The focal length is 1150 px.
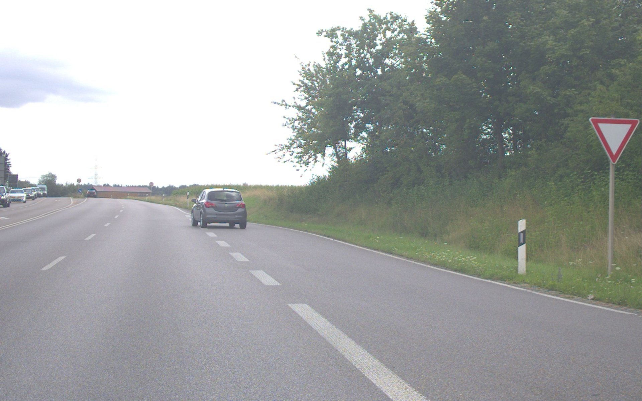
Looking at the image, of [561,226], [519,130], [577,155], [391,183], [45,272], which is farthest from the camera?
[391,183]

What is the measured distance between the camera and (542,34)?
4090 cm

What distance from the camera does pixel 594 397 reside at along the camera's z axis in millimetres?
8487

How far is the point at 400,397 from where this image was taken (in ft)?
27.5

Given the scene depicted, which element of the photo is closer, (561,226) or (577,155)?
(561,226)

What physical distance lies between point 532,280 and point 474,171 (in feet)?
90.7

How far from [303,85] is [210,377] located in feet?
169

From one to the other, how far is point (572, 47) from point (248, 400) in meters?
32.3

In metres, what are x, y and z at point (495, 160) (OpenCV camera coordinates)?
(6.82, -1.36, 44.23)

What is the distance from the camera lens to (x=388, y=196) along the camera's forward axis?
48087 millimetres

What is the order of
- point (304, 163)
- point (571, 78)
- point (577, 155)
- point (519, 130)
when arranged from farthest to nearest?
1. point (304, 163)
2. point (519, 130)
3. point (571, 78)
4. point (577, 155)

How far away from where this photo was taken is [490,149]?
45140 mm

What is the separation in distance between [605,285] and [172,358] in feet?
31.3

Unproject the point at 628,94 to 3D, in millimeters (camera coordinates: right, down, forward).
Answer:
(8901, -2910, 32918)

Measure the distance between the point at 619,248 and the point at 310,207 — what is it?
32.7 metres

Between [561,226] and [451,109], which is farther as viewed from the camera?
[451,109]

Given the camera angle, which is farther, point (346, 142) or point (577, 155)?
point (346, 142)

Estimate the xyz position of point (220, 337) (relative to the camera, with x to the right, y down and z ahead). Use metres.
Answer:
(-1.02, 1.44, 11.77)

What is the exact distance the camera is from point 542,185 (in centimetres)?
3729

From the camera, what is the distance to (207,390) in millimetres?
8688

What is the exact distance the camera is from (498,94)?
4471cm

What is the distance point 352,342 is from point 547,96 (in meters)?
28.2

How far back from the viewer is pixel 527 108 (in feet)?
134
